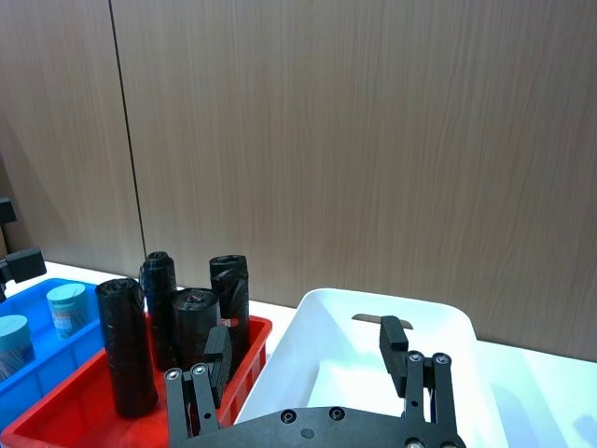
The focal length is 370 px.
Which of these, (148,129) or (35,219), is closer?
(148,129)

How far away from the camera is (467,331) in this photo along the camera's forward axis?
0.386 metres

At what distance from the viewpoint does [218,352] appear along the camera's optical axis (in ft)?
0.470

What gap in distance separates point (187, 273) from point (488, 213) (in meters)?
0.527

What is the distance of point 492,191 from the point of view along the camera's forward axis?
0.486 m

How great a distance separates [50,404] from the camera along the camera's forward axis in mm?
353

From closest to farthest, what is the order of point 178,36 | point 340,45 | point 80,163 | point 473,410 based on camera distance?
point 473,410
point 340,45
point 178,36
point 80,163

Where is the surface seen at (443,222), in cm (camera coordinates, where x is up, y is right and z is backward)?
(0.3, 20.8, -51.9)

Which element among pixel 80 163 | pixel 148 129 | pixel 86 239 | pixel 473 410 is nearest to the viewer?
pixel 473 410

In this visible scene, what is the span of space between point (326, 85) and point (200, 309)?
353 mm

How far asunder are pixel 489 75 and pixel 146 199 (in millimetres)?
585

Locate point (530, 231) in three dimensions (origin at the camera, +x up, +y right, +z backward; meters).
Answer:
(-0.008, 0.310, -0.484)

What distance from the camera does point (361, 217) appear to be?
0.558 m

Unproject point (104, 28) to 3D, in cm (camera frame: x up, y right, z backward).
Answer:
(32.8, -32.0, -60.7)

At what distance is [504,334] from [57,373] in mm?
600

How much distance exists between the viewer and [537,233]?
48.2 cm

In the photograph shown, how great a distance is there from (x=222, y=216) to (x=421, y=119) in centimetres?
35.6

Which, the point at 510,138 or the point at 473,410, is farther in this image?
the point at 510,138

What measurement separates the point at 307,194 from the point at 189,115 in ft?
0.776

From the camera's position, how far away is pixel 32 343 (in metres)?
0.466

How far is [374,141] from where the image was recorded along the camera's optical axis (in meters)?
0.518

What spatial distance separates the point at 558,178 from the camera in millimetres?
456

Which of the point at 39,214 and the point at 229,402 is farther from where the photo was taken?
the point at 39,214
